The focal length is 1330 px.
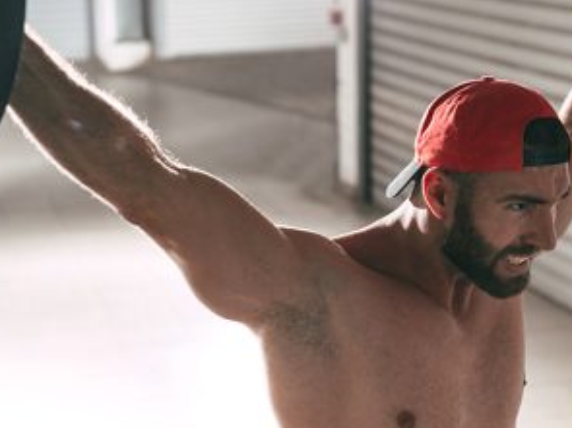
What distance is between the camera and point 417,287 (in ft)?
6.94

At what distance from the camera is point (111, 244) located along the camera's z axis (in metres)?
7.62

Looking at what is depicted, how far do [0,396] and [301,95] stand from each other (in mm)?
8568

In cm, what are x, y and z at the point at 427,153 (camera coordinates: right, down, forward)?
(21, -9, 202)

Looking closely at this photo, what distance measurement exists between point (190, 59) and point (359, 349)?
14.4 meters

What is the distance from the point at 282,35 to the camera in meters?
17.1

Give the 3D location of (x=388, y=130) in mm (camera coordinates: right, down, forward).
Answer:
(639, -518, 8276)

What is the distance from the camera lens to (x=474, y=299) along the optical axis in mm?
2163

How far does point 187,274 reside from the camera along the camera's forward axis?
190 cm

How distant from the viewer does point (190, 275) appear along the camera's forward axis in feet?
6.19

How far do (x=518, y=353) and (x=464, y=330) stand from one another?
147 millimetres

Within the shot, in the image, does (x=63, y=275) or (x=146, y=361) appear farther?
(x=63, y=275)

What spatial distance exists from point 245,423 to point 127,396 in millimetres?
563

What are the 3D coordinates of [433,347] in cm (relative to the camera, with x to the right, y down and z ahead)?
(23, 21, 207)

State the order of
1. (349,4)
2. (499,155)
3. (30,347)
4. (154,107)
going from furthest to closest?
(154,107) > (349,4) > (30,347) > (499,155)

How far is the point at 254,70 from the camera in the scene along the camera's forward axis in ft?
50.3

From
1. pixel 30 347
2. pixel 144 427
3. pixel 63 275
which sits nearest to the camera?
pixel 144 427

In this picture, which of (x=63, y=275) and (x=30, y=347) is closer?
(x=30, y=347)

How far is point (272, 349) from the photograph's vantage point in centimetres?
200

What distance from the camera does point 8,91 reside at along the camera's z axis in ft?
5.08

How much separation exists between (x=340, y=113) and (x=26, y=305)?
308 centimetres

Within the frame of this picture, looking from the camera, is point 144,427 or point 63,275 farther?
point 63,275

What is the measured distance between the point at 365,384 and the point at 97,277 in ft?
16.6
